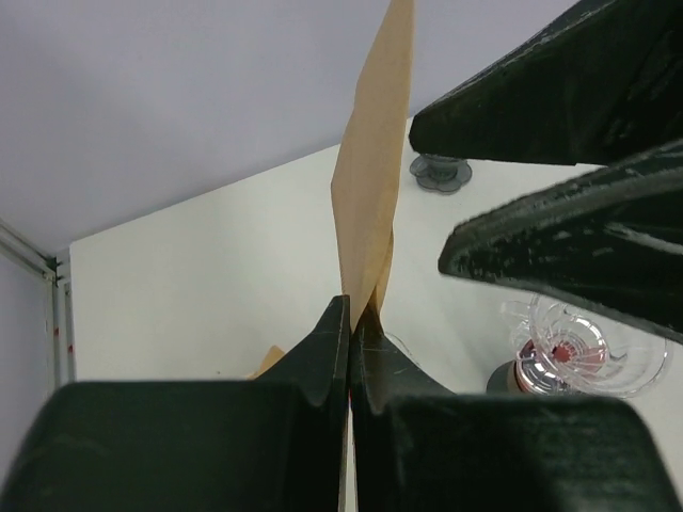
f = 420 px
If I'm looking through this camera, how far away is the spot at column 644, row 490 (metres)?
About 0.029 m from the camera.
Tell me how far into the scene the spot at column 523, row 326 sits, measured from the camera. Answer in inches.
Estimated at 21.4 in.
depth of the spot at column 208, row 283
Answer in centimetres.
Somewhere near 63.2 cm.
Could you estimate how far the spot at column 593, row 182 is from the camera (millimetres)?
Somewhere near 85 mm.
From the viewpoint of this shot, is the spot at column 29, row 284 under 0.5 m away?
No.
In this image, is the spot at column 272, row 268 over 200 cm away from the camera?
No.
